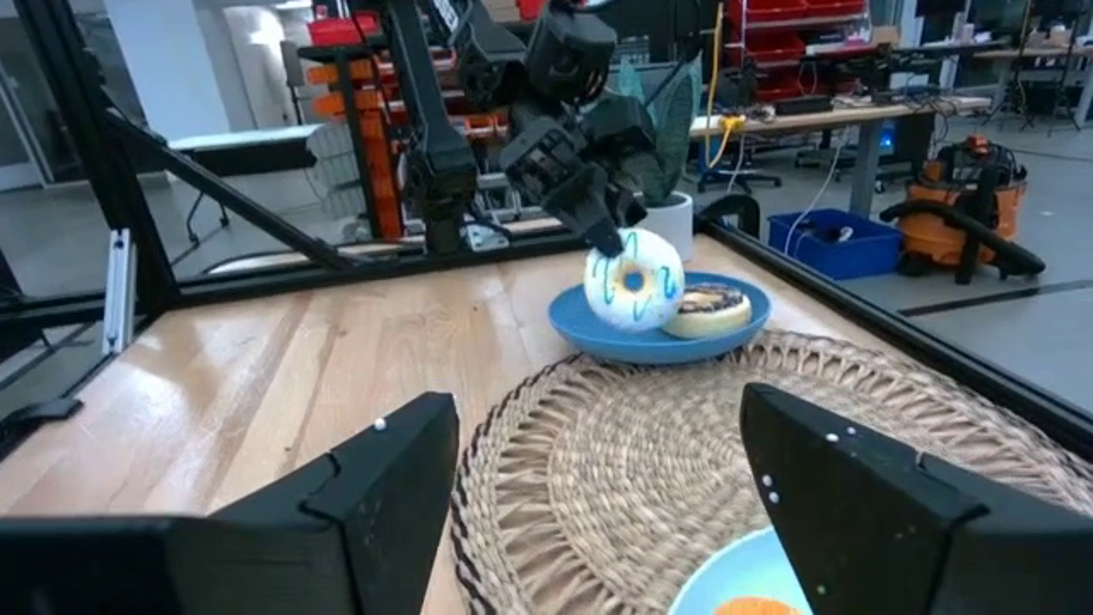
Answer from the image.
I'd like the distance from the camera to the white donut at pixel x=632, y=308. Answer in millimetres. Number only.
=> 444
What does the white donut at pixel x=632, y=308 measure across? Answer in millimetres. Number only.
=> 80
